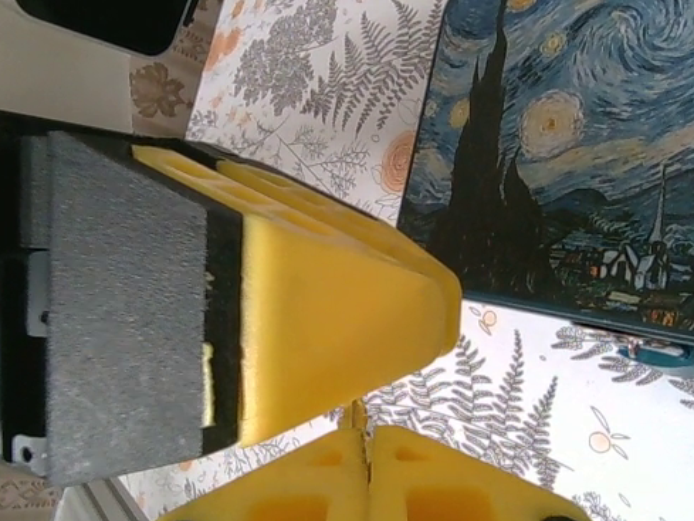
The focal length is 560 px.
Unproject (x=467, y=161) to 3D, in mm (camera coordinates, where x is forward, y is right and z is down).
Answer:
(201, 44, -36)

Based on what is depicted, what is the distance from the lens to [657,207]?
14.7 centimetres

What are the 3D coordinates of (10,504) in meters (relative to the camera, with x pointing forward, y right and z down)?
(0.637, -0.380, 0.276)

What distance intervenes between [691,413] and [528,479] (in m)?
0.073

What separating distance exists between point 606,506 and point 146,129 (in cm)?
62.8

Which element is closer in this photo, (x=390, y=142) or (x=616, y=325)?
(x=616, y=325)

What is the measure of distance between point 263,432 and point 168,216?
0.033 meters

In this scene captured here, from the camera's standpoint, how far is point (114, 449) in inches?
3.36

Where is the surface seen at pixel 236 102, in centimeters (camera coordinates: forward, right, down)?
(53.4, -10.7, -15.2)

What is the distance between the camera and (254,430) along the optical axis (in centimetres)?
7.8

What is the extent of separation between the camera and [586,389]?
226mm

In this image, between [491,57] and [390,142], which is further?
[390,142]

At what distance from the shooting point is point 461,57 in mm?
213

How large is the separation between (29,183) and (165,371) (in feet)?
0.142

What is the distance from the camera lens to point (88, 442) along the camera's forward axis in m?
0.087

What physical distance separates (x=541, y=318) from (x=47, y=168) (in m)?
0.213

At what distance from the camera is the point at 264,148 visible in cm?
47.0

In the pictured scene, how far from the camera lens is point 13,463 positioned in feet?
0.337

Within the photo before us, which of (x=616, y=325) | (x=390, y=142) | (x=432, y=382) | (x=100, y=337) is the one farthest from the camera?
(x=390, y=142)

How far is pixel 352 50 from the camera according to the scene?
0.403m

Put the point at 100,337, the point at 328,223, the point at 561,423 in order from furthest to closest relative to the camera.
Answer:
1. the point at 561,423
2. the point at 328,223
3. the point at 100,337

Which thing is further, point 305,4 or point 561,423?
point 305,4

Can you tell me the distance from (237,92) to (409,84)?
243mm
